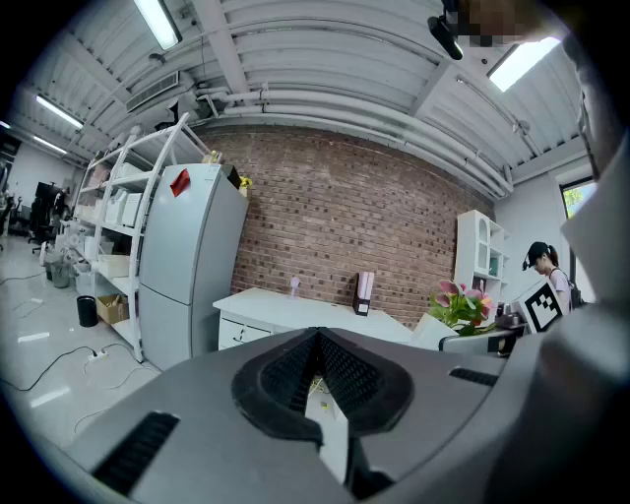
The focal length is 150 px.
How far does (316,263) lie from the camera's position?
1.329 meters

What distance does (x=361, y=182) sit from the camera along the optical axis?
1401 millimetres

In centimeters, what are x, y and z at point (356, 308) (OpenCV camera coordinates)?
(33.0, 44.0, 107.9)

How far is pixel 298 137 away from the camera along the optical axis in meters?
1.438

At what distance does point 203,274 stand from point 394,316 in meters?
1.660

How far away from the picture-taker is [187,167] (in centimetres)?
73.2

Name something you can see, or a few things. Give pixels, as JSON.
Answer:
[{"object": "flowers", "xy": [461, 304]}]

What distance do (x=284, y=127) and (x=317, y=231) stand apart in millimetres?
1358

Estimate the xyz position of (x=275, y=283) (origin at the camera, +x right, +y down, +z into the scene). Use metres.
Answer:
(-0.352, 0.294, 1.306)

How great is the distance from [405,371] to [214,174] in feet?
3.509

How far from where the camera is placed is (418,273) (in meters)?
1.342

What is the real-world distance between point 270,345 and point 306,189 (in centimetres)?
146.2

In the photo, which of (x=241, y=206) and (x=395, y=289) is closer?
(x=241, y=206)

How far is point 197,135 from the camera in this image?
1.436 metres

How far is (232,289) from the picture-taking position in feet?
4.233

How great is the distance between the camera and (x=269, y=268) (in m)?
1.316

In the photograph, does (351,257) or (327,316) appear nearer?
(327,316)

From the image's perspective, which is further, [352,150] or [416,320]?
[352,150]
